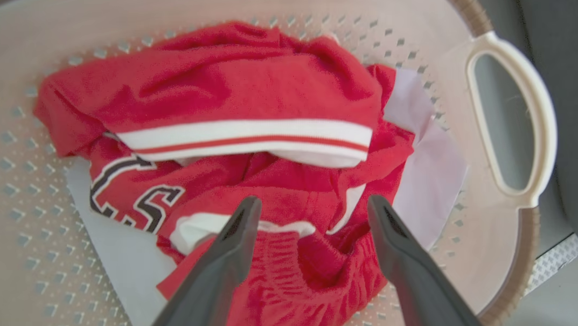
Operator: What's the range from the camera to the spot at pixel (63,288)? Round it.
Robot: 0.15 meters
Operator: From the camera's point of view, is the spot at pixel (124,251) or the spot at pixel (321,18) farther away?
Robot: The spot at pixel (124,251)
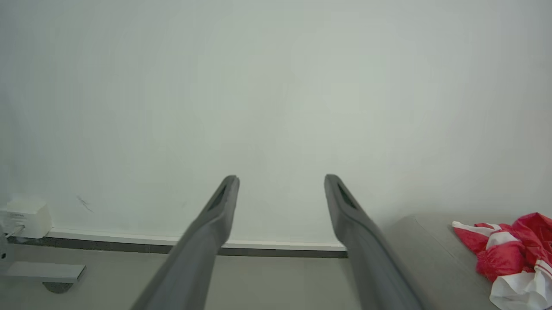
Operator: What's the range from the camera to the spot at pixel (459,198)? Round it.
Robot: 0.81 meters
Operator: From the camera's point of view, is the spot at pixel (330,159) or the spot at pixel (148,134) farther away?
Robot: The spot at pixel (330,159)
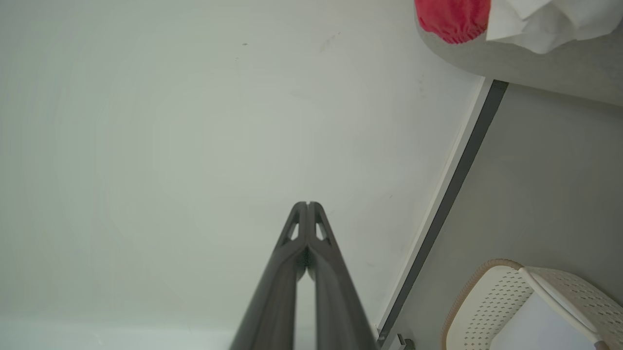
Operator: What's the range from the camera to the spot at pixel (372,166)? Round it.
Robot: 0.61 meters
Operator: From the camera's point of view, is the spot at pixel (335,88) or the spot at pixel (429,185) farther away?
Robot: The spot at pixel (429,185)
